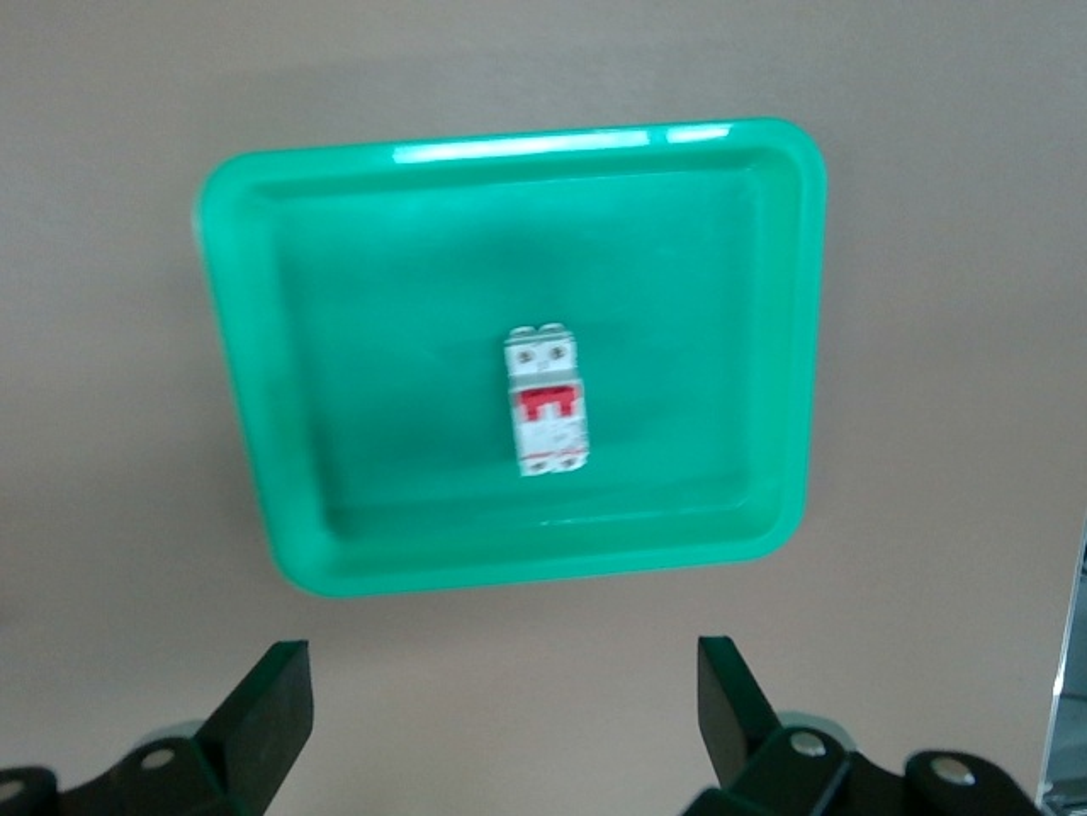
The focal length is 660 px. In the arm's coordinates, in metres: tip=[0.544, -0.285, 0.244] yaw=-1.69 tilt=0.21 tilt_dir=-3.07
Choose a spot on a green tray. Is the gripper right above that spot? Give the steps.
Green tray: at (274, 340)
Going straight down, the gripper lands at: (508, 379)
Offset right in the image: about -0.134 m
Offset up in the image: about 0.029 m
Image right, in the arm's axes = (cos(yaw), sin(yaw)) = (cos(-1.69), sin(-1.69)) = (-0.119, -0.993)
Image up, in the arm's axes = (-sin(yaw), cos(yaw)) = (0.993, -0.119)
Move = offset right * image right + offset up * image up = -0.134 * (-0.119, -0.993) + 0.029 * (0.993, -0.119) = (0.045, 0.130) m
Target = tip + move = (0.544, -0.285) + (0.045, 0.130) = (0.589, -0.155) m
Length of the move = sqrt(0.045^2 + 0.130^2) = 0.138 m
Lined up (within 0.02 m)? 0.138 >= 0.02, so no
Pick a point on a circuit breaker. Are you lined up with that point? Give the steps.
Circuit breaker: at (547, 403)
Going straight down, the gripper lands at: (508, 379)
Offset right in the image: about 0.020 m
Offset up in the image: about 0.005 m, after correcting for the viewing angle (in raw pixels, the point is below the landing spot)
Image right, in the arm's axes = (cos(yaw), sin(yaw)) = (cos(-1.69), sin(-1.69)) = (-0.119, -0.993)
Image up, in the arm's axes = (-sin(yaw), cos(yaw)) = (0.993, -0.119)
Move = offset right * image right + offset up * image up = 0.020 * (-0.119, -0.993) + 0.005 * (0.993, -0.119) = (0.003, -0.020) m
Target = tip + move = (0.544, -0.285) + (0.003, -0.020) = (0.547, -0.305) m
Length of the move = sqrt(0.003^2 + (-0.020)^2) = 0.02022 m
Lined up (within 0.02 m)? 0.02022 >= 0.02, so no
